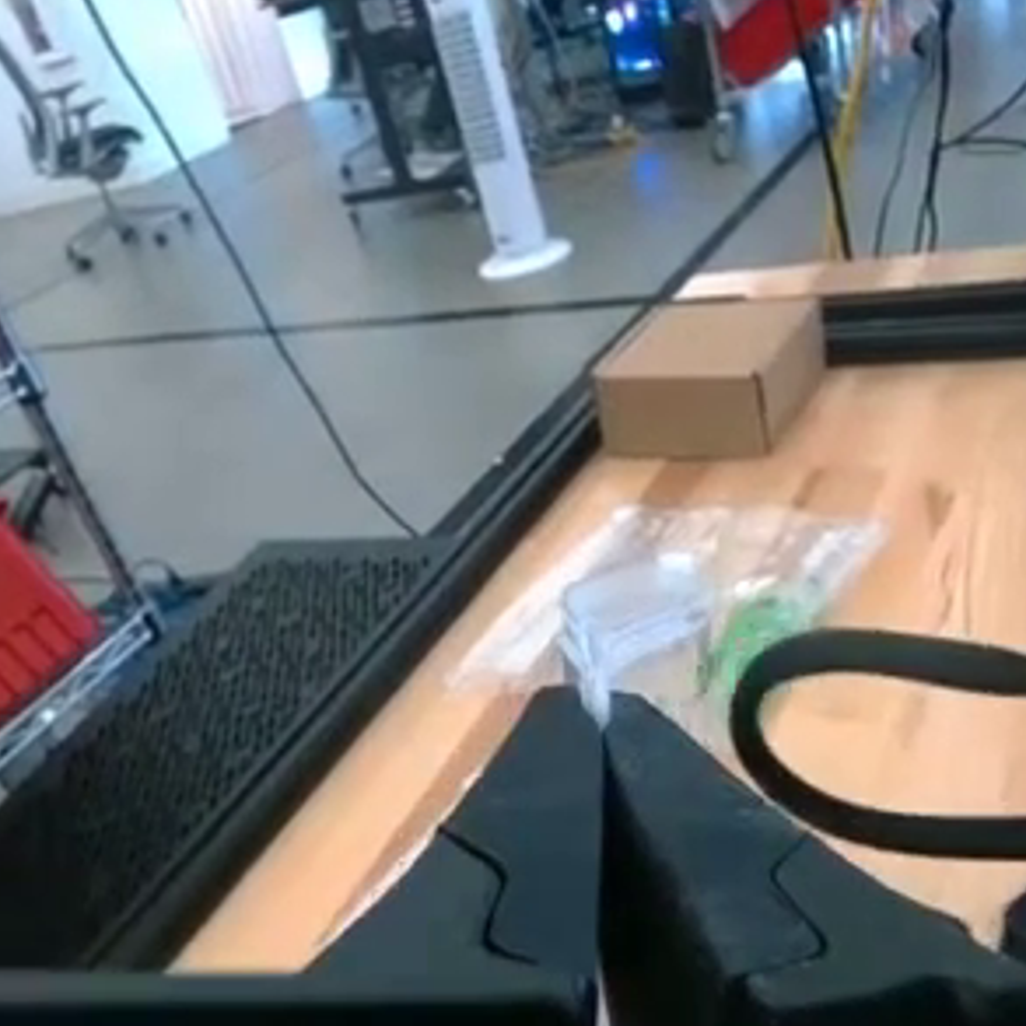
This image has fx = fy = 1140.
Width across the cardboard box at 705,383, please.
0.131 m
